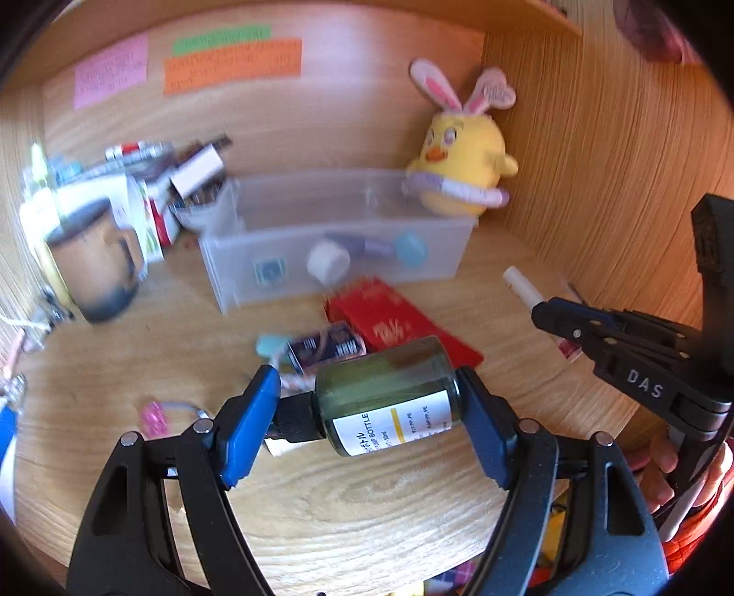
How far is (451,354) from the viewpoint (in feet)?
0.632

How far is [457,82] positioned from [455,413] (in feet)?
1.727

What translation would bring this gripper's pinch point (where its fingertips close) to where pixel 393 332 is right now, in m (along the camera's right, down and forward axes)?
(0.021, -0.008, 0.081)

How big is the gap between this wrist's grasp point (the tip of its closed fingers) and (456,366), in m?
0.084

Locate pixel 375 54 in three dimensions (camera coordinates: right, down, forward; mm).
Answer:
(14, -378, 319)

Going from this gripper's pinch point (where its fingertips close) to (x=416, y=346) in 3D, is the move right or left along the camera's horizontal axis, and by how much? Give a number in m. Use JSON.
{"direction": "right", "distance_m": 0.021}

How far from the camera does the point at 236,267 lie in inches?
8.62

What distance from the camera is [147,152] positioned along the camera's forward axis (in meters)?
0.232

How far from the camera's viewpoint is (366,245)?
246 millimetres

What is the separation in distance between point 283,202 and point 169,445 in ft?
1.097

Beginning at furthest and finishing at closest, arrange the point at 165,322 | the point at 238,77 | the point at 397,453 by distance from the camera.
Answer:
1. the point at 238,77
2. the point at 165,322
3. the point at 397,453

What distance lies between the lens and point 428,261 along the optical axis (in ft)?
0.925

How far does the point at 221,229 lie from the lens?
0.247 meters

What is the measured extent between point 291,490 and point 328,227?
7.63 inches

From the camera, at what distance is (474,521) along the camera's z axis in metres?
0.123

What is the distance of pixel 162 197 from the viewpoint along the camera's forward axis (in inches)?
11.10

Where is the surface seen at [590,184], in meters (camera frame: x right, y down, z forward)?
(0.291, -0.145, 0.257)

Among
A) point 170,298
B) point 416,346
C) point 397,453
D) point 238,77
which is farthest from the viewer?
point 238,77

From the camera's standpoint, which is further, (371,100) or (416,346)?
(371,100)

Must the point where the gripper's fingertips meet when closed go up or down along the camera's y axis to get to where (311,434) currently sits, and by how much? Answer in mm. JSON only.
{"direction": "down", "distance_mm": 21}

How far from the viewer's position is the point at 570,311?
0.459 feet

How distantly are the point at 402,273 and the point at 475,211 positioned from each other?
7.42 inches

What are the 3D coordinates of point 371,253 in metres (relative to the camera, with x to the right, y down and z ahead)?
(0.004, -0.039, 0.256)

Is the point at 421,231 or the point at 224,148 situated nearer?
the point at 421,231

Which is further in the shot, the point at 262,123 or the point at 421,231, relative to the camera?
the point at 262,123

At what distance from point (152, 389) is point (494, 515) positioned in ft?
0.880
